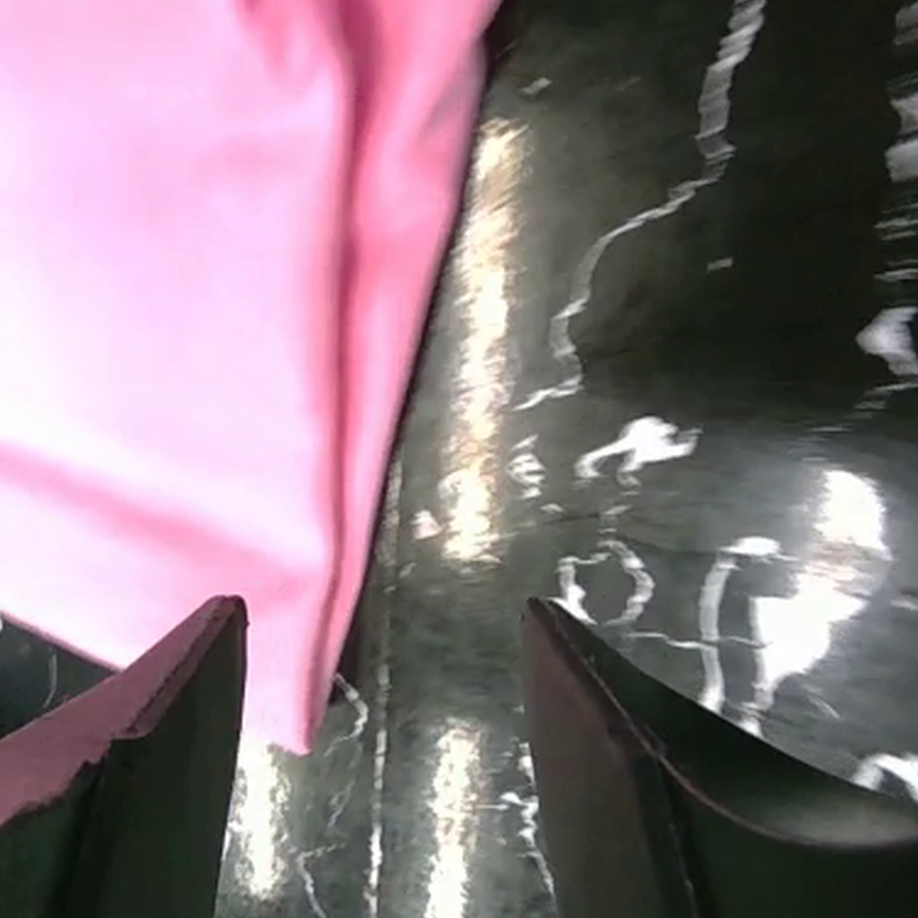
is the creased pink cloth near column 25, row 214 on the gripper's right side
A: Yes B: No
B

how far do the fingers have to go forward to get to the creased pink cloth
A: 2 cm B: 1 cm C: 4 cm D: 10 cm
D

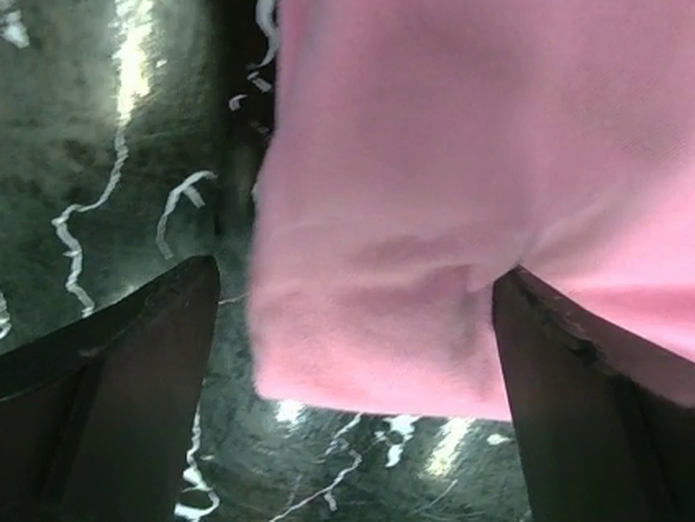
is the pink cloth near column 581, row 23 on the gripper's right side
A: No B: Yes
B

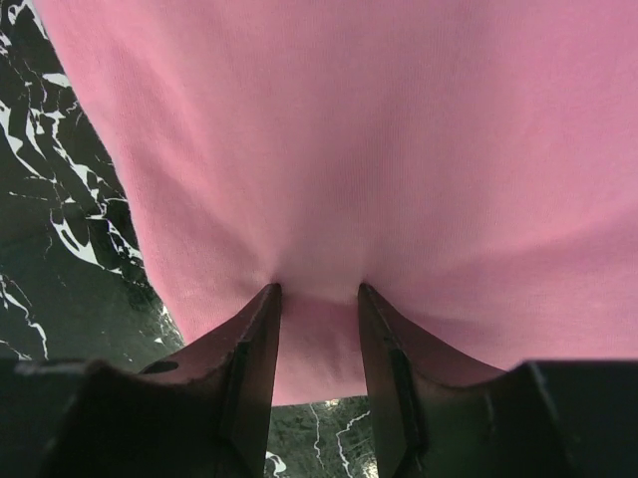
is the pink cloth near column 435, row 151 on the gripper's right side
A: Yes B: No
A

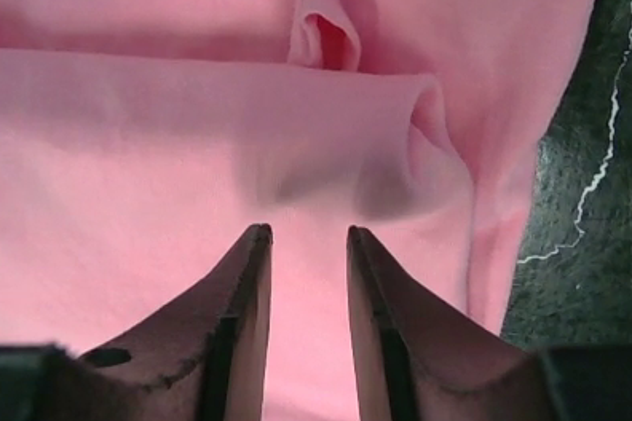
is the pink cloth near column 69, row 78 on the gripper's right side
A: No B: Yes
A

